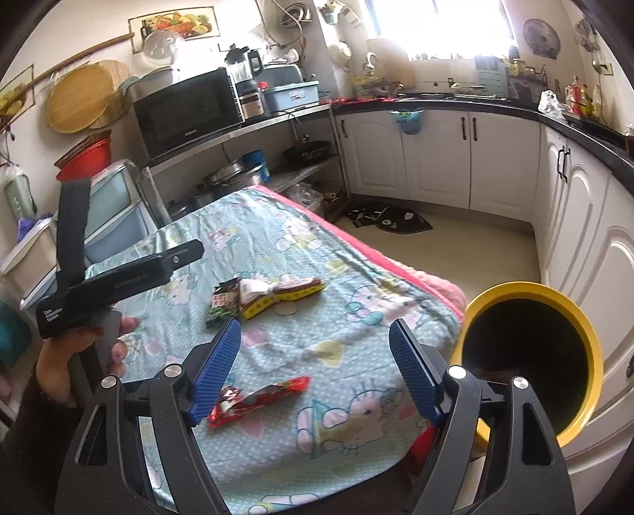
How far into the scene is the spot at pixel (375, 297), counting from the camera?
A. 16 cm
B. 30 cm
B
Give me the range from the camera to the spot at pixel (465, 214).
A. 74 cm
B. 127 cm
B
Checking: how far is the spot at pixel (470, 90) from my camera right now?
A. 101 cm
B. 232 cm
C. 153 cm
A
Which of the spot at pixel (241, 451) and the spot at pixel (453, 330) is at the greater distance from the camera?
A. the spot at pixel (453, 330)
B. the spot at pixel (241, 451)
A
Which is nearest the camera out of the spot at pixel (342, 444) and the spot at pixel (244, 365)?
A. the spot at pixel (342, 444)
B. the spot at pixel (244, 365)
A
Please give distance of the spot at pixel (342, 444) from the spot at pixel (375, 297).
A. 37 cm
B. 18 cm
B
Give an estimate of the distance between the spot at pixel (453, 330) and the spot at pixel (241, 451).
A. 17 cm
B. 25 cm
B
